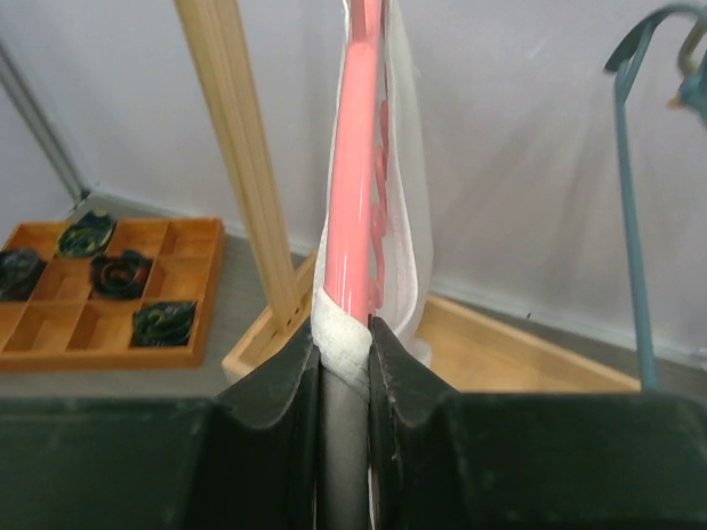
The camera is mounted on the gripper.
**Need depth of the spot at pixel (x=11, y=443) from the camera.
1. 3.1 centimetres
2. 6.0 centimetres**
1

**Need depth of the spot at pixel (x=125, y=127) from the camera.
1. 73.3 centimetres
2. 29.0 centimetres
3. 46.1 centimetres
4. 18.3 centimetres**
1

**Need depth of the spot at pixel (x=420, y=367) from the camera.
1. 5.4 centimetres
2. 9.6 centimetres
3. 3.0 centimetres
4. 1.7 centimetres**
2

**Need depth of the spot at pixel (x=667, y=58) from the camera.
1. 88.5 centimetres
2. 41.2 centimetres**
2

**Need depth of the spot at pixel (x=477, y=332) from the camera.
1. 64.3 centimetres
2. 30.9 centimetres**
1

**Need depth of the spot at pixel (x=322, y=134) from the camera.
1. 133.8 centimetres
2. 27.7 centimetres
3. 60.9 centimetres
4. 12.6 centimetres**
3

